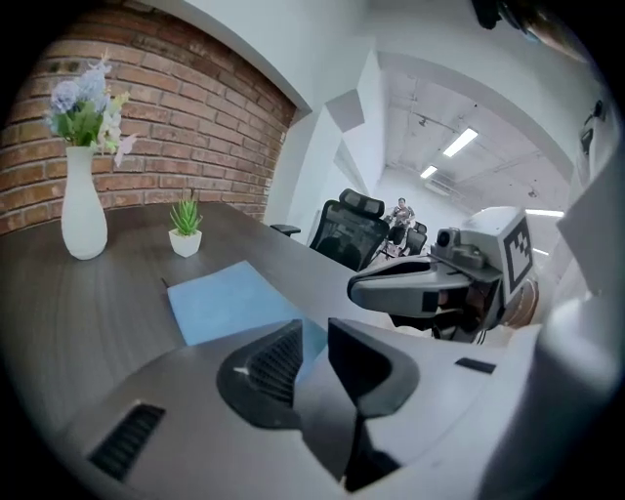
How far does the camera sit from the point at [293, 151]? Approximately 0.842 metres.
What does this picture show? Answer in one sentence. A wide-angle view from a gripper shows a dark table with a vase of flowers, a small potted plant and a blue cloth on it, in a room with office chairs.
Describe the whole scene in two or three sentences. The dark jaws of a gripper point over a dark tabletop that holds a white vase of flowers, a small green plant in a white pot and a flat blue cloth. A brick wall is on the left, and another gripper with a black and white marker is on the right. Behind the table are black office chairs and a bright white room with ceiling lights.
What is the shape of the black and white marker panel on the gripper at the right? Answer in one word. Square
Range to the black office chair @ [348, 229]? The camera is 1.103 metres from the black office chair @ [348, 229].
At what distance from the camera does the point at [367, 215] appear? It's 1.090 metres away.
